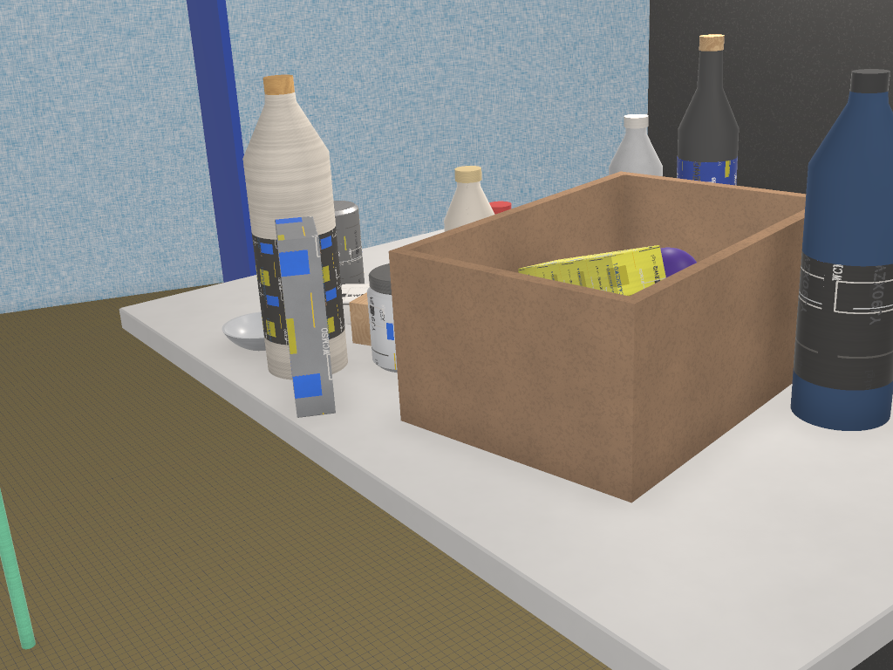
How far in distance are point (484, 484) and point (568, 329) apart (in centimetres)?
15.4

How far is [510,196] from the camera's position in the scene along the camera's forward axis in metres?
4.819

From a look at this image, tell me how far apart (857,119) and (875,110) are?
0.016 m

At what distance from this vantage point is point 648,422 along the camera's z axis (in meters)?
0.839

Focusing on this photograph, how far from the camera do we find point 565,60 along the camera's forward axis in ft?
15.378

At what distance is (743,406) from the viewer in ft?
3.182

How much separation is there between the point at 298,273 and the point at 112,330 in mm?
3259

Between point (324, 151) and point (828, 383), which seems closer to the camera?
point (828, 383)

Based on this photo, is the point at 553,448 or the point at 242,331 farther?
the point at 242,331

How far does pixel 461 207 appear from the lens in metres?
1.164

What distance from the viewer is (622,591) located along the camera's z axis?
2.411 ft

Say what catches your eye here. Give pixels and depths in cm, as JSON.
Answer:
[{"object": "box", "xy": [606, 270], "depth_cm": 88.9}]

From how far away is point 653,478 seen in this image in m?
0.866

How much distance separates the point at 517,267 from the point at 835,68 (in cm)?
77.6

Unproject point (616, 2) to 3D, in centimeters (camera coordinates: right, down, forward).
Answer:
(75.9, -148.2, 467.3)

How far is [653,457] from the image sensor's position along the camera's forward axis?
0.858m

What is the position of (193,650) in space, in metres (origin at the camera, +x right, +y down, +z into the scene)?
(-0.523, 0.651, 2.168)

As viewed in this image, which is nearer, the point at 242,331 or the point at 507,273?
the point at 507,273
